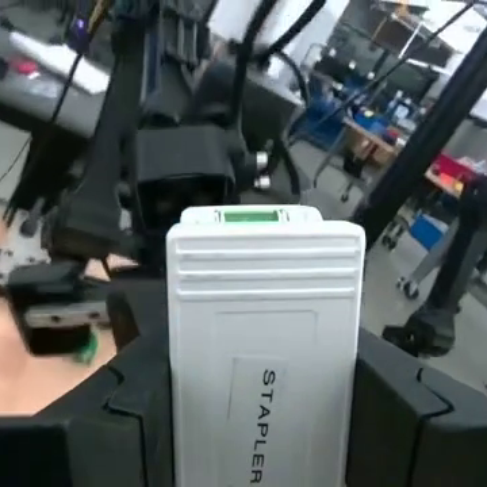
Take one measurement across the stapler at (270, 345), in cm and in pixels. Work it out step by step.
True size ≈ 3.3 cm
Endpoints: (169, 345), (357, 345)
Apparent size = 357 - 169 = 188 px
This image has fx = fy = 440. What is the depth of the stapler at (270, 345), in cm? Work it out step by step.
Distance = focal length * true size / apparent size = 440 * 3.3 / 188 = 7.7 cm
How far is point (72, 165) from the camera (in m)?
0.781
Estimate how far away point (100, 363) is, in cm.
54.4
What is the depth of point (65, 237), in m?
0.543
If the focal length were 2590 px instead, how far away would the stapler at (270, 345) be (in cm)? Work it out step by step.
Distance = focal length * true size / apparent size = 2590 * 3.3 / 188 = 45.5 cm
